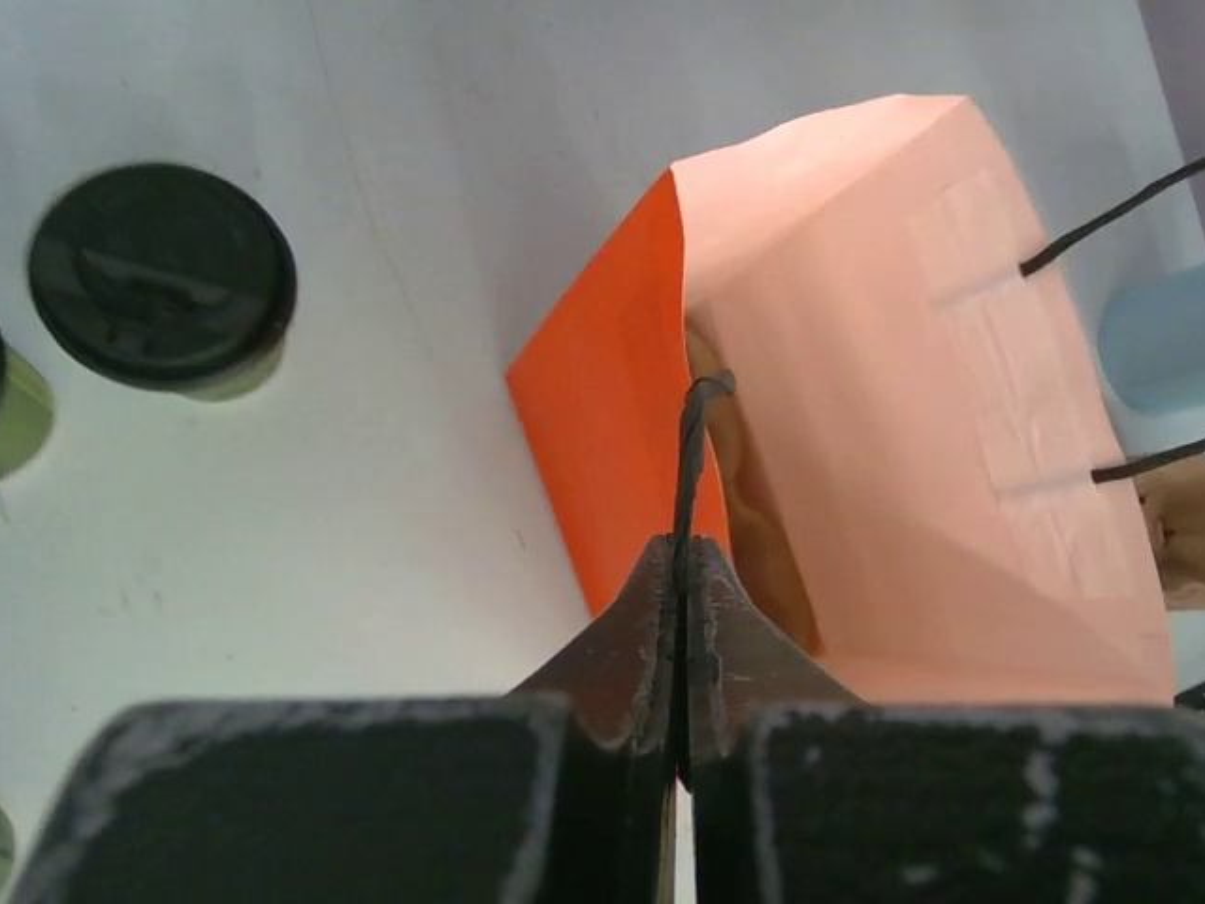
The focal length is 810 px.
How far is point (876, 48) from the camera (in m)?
0.59
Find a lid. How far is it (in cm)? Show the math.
Pixel: (159, 253)
Edge pixels: (161, 164), (161, 388)
Apparent size = 388 − 164 = 224 px
Actual size ≈ 8.7 cm
Depth = focal length × actual size / apparent size = 810 × 8.7 / 224 = 31.5 cm
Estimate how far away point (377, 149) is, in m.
0.45
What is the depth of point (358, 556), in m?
0.42
